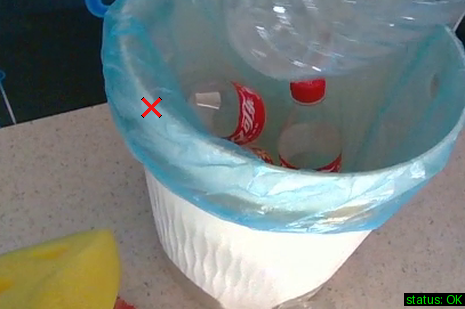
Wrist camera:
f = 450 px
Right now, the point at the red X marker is 18.4 cm from the gripper tips.
